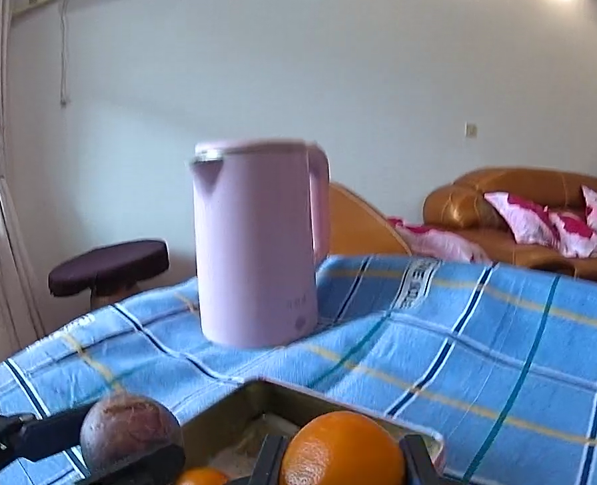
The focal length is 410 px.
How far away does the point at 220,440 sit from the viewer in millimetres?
257

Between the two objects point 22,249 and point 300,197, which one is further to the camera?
point 22,249

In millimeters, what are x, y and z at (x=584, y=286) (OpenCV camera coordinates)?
(303, 31, 360)

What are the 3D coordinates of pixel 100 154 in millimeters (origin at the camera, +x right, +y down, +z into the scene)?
(-1064, -524, 2017)

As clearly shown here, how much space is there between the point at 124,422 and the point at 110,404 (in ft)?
0.042

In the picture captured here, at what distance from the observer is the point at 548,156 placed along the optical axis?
2758mm

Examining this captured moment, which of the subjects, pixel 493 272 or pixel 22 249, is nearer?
pixel 493 272

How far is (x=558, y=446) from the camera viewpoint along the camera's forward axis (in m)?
0.221

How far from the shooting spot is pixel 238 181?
1.264 feet

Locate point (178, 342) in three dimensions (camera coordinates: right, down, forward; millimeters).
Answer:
(-135, 106, 435)

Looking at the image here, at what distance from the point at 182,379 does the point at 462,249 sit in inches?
50.89

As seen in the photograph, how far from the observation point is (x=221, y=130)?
217.7cm

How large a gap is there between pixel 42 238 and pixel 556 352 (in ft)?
7.732

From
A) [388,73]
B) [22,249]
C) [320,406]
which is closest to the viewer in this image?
[320,406]

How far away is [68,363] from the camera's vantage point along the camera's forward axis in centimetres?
36.7

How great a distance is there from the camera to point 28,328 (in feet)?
5.576

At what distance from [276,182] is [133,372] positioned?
230 mm

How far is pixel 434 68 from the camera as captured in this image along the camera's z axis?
2.417 m

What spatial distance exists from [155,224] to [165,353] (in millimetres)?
1879

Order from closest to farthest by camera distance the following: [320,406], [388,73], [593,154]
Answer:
[320,406], [388,73], [593,154]

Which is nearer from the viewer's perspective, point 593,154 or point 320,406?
point 320,406

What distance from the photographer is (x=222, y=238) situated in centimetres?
40.4

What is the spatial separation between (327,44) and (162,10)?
0.966m
